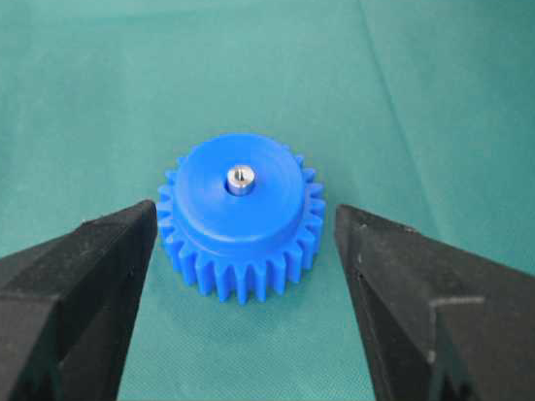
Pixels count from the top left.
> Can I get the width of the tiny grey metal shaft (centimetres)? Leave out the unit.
1.3
